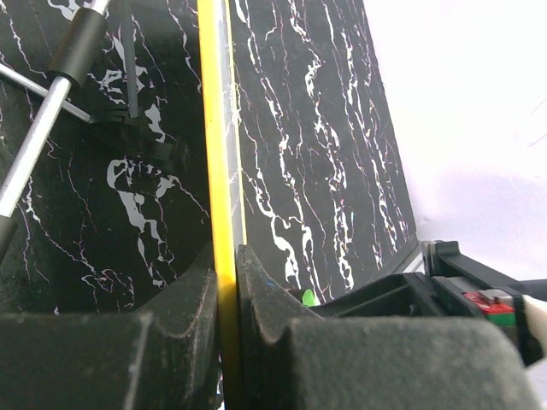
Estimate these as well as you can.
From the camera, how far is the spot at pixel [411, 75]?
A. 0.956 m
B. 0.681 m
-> B.
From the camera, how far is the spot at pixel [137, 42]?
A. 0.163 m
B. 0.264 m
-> B.
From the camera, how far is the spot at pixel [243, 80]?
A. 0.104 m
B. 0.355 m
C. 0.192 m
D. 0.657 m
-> B.
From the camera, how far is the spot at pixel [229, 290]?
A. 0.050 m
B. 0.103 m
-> B.
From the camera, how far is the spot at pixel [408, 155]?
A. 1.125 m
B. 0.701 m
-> B.
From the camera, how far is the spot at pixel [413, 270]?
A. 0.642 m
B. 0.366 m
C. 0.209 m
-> A.
